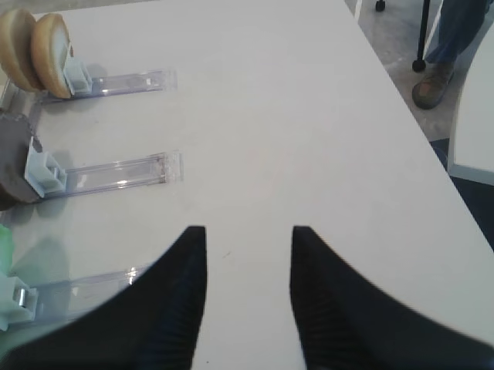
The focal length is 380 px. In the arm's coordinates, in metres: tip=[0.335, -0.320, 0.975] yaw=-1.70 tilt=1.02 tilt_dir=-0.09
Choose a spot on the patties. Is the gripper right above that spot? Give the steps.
Patties: at (13, 165)
Spot straight below the gripper: below the image
Gap right in the image ≈ -0.217 m
Gap up in the image ≈ 0.161 m
Image right, in the arm's axes = (cos(yaw), sin(yaw)) = (cos(-1.70), sin(-1.70)) = (-0.129, -0.992)
Image up, in the arm's axes = (-sin(yaw), cos(yaw)) = (0.992, -0.129)
Move = gap right · image right + gap up · image up = -0.217 · (-0.129, -0.992) + 0.161 · (0.992, -0.129) = (0.188, 0.194) m
Target = tip + move = (0.335, -0.320) + (0.188, 0.194) = (0.523, -0.126) m
Length of the move = √(0.188² + 0.194²) = 0.270 m
Lined up (within 0.02 m)? 0.270 ≥ 0.02, so no
